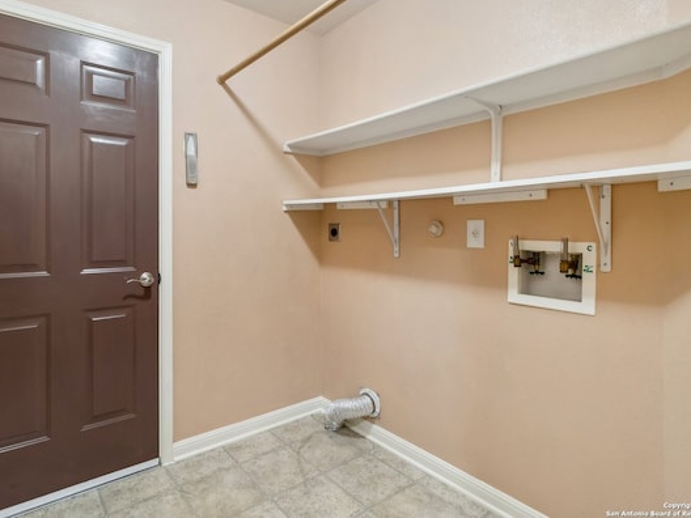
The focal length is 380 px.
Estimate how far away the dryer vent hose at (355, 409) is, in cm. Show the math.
Endpoints: (323, 417), (380, 400)
True span ≈ 35.9 cm
Span in the image = √((380 - 323)² + (417 - 400)²) = 59 px
Distance from the camera = focal length × true span / span in the image = 380 × 35.9 / 59 = 231.2 cm
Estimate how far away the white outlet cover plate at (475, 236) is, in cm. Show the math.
Endpoints: (475, 219), (475, 248)
True span ≈ 13.8 cm
Span in the image = 248 - 219 = 29 px
Distance from the camera = focal length × true span / span in the image = 380 × 13.8 / 29 = 180.8 cm
